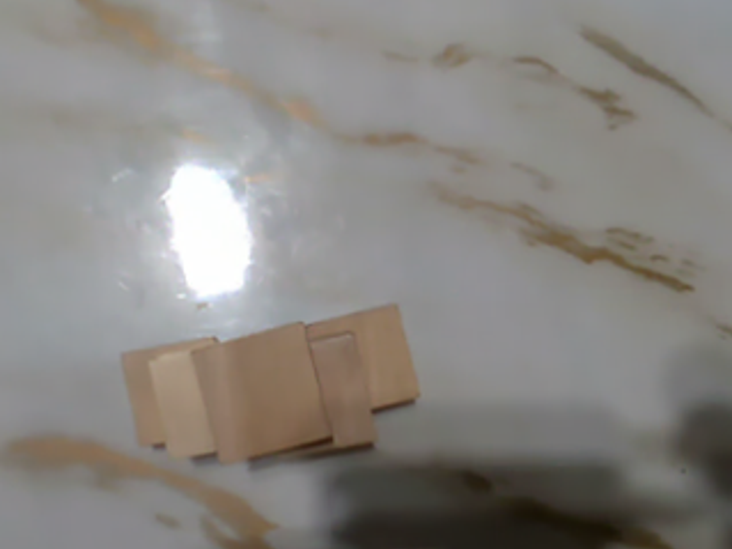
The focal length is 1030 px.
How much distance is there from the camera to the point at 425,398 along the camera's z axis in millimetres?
349

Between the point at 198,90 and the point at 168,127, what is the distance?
0.02 metres

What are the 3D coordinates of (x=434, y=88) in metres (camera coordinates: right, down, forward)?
(0.022, -0.062, 0.355)

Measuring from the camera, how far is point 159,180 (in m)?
0.34

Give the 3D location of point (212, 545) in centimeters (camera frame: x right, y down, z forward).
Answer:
(-5.1, 9.1, 34.0)

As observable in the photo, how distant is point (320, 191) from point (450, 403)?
0.272 ft

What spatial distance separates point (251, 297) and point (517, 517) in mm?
115

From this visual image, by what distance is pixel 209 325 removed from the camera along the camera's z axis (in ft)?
1.13

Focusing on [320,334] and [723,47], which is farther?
[723,47]

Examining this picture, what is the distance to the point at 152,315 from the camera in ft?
1.12

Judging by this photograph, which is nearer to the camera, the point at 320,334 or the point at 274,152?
the point at 320,334

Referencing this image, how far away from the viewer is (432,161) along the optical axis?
0.35 m

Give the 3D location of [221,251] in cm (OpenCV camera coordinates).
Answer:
(-4.8, -0.8, 34.6)

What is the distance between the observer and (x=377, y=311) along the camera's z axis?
1.049ft

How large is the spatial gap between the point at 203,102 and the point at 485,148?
0.10m

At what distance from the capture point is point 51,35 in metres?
0.34

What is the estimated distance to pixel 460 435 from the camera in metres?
0.35

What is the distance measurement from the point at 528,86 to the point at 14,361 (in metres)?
0.20

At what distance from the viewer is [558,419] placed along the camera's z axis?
353mm

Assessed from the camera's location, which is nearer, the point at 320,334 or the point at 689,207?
the point at 320,334

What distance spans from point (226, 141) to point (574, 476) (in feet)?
0.53
